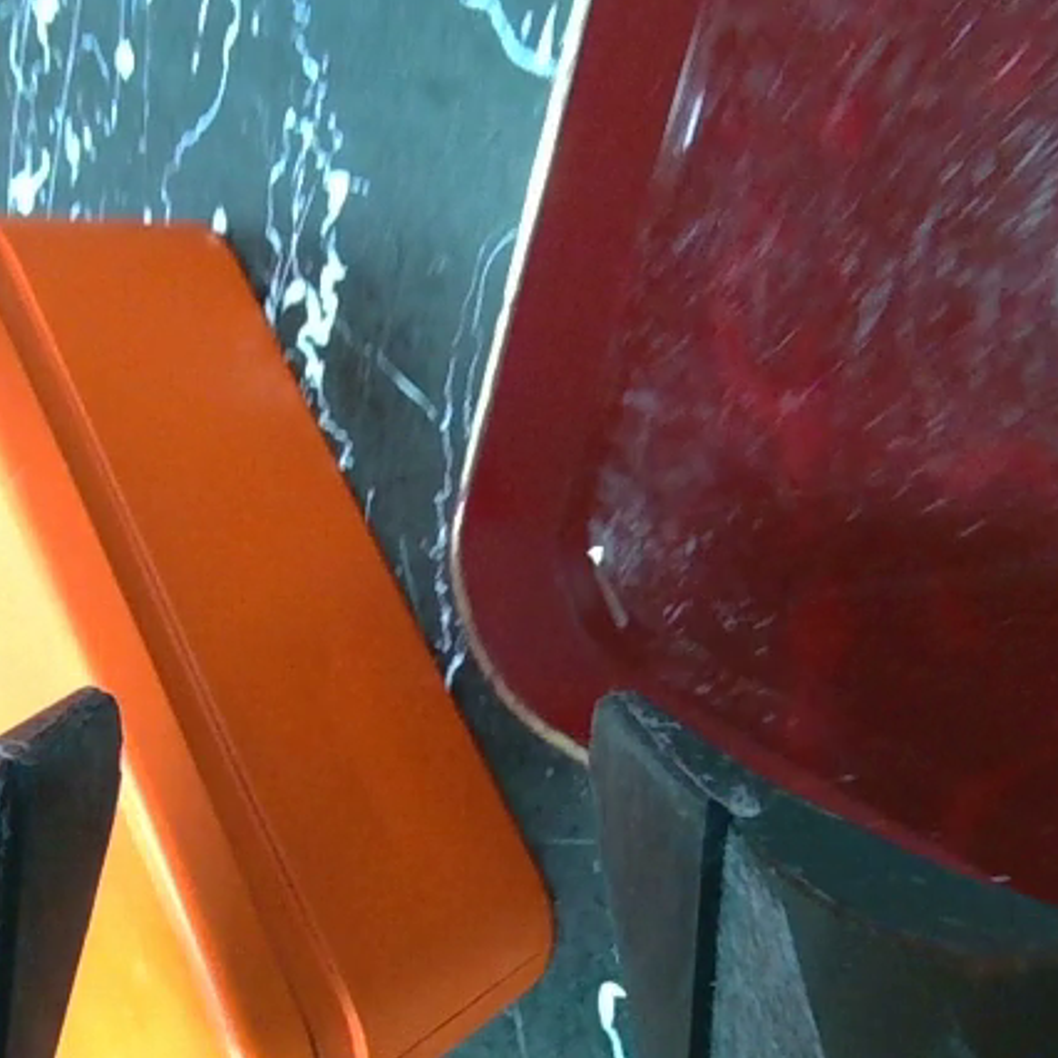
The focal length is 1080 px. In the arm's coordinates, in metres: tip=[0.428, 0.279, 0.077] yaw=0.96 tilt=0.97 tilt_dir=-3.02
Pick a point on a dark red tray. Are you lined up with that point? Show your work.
Dark red tray: pixel (979, 507)
Spot straight below the gripper: (530, 656)
Gap right in the picture ~ 0.062 m
Gap up in the picture ~ 0.029 m
Picture right, in the arm's axes = (cos(yaw), sin(yaw)) = (cos(0.96), sin(0.96)) = (0.574, 0.819)
Picture up, in the arm's axes = (-sin(yaw), cos(yaw)) = (-0.819, 0.574)
Move = gap right * picture right + gap up * picture up = 0.062 * (0.574, 0.819) + 0.029 * (-0.819, 0.574) = (0.012, 0.067) m
New position = tip + move = (0.428, 0.279) + (0.012, 0.067) = (0.440, 0.346) m
Length of the move = sqrt(0.012**2 + 0.067**2) = 0.068 m
Lined up (within 0.02 m)? 0.068 >= 0.02, so no
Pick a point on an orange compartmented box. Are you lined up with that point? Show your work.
Orange compartmented box: pixel (65, 520)
Spot straight below the gripper: (530, 656)
Gap right in the picture ~ -0.058 m
Gap up in the picture ~ 0.023 m
Picture right, in the arm's axes = (cos(yaw), sin(yaw)) = (cos(0.96), sin(0.96)) = (0.574, 0.819)
Picture up, in the arm's axes = (-sin(yaw), cos(yaw)) = (-0.819, 0.574)
Move = gap right * picture right + gap up * picture up = -0.058 * (0.574, 0.819) + 0.023 * (-0.819, 0.574) = (-0.052, -0.034) m
New position = tip + move = (0.428, 0.279) + (-0.052, -0.034) = (0.376, 0.245) m
Length of the move = sqrt((-0.052)**2 + (-0.034)**2) = 0.062 m
Lined up (within 0.02 m)? 0.062 >= 0.02, so no
